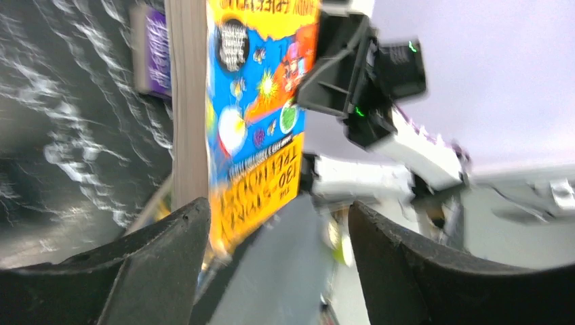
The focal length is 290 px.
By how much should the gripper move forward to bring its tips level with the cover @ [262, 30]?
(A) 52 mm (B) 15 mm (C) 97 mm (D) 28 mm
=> C
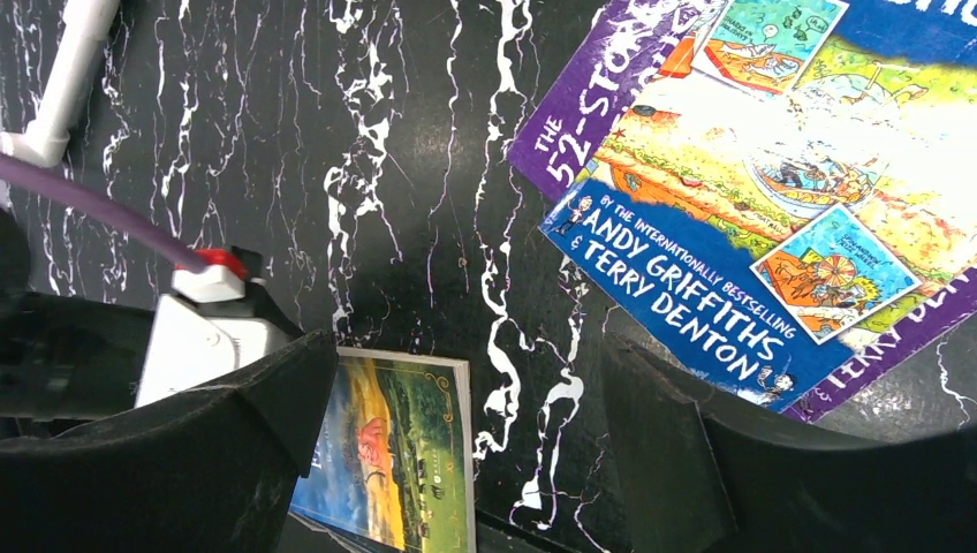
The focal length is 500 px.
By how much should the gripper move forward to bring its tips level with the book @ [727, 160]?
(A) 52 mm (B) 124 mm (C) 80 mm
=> C
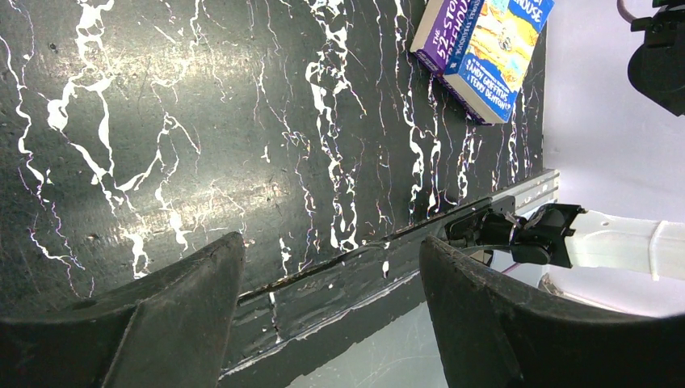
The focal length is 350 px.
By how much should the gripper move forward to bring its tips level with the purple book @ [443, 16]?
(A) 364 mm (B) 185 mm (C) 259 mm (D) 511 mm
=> A
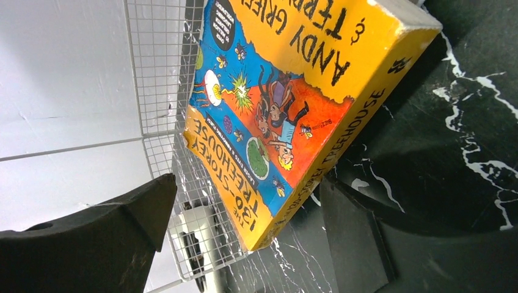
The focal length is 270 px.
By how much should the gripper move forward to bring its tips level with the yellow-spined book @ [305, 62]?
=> 19 mm
